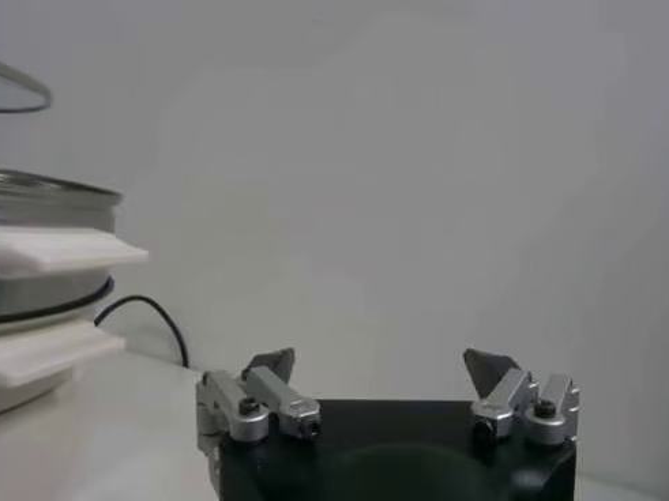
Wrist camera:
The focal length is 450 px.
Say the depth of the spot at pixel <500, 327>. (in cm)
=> It's about 50.0cm away.
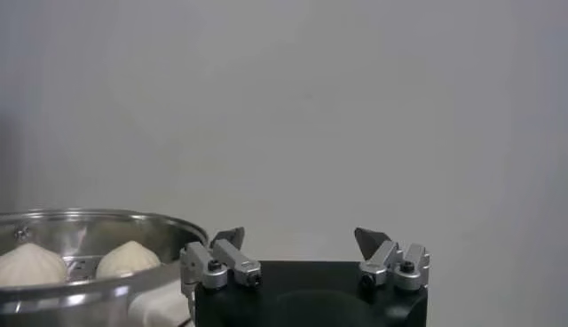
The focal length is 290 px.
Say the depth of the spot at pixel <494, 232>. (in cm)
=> It's about 44.2cm away.
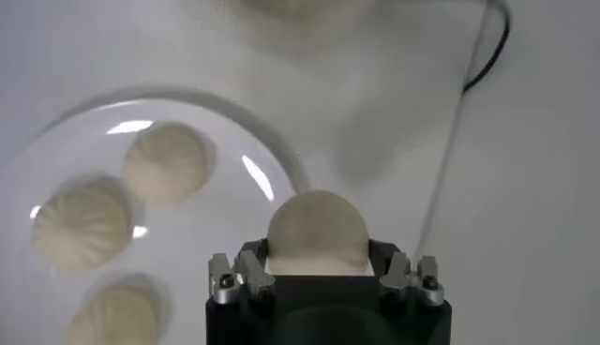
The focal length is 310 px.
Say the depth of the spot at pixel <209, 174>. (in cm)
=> It's about 36.7cm away.
